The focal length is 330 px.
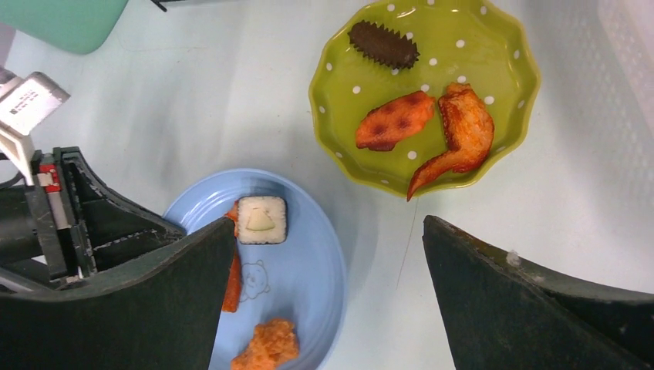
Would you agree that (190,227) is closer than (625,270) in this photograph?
No

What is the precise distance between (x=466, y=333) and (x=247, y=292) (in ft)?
0.804

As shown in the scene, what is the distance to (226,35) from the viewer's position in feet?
1.295

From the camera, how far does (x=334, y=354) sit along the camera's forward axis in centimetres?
29.9

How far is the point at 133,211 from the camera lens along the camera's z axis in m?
0.286

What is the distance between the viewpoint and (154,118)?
41.0 cm

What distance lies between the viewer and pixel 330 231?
0.907 feet

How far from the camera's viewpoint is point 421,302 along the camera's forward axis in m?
0.282

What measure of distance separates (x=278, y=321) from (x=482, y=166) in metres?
0.212

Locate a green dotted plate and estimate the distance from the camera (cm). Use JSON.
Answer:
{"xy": [463, 46], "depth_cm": 29.6}

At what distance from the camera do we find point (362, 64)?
323mm

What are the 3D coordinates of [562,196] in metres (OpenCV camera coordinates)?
(0.185, 0.008, 0.261)

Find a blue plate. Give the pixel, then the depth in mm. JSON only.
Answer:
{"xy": [308, 262], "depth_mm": 295}

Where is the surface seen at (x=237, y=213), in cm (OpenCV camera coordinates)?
(-8.4, 2.4, 29.9)

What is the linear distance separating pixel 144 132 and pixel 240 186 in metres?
0.188

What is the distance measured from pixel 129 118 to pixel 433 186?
0.384 metres

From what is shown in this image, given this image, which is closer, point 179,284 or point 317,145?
point 179,284

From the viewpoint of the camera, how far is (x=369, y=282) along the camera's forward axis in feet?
0.978

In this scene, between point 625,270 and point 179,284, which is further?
point 625,270
